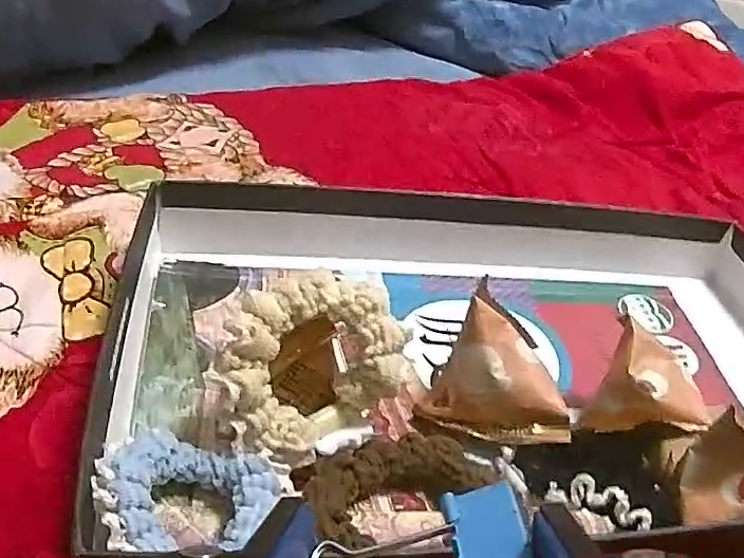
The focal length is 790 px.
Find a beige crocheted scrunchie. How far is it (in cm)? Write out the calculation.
Location: (315, 345)
Endpoints: (228, 401), (389, 315)
Apparent size = sqrt((389 - 228)^2 + (401 - 315)^2) = 183 px
True size ≈ 6.1 cm
Depth = focal length * true size / apparent size = 790 * 6.1 / 183 = 26.3 cm
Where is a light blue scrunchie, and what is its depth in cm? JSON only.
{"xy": [178, 487], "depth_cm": 25.5}
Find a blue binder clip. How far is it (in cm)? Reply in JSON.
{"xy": [484, 540], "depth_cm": 14.2}
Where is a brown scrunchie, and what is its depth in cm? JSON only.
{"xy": [400, 471], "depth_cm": 26.7}
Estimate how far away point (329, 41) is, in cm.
75.4
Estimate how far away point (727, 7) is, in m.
1.253
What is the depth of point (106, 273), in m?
0.358
